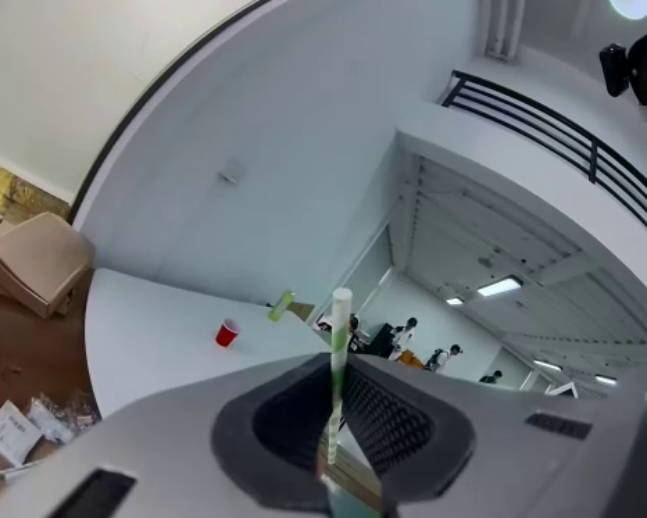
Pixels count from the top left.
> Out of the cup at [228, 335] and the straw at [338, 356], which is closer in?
the straw
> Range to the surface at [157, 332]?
47.3 cm
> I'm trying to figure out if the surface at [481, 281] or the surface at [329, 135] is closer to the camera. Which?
the surface at [329, 135]
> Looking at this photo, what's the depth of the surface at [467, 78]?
150.3 cm
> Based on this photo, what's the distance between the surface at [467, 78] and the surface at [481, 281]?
337.9 cm
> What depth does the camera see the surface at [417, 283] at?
552.8 cm
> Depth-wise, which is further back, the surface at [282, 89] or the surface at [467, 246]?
the surface at [467, 246]
